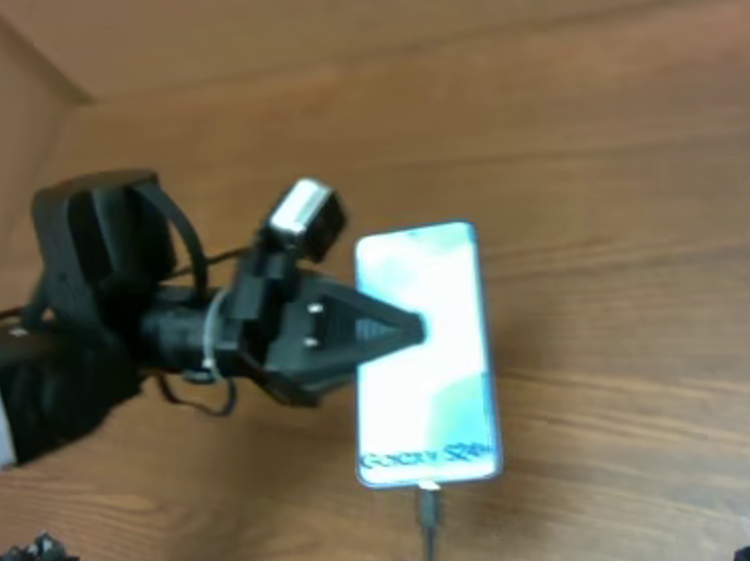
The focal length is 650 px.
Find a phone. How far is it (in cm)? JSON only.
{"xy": [426, 389], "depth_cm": 36.3}
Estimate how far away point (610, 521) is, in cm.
44.9
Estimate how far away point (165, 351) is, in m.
0.386
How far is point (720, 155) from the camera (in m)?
0.523
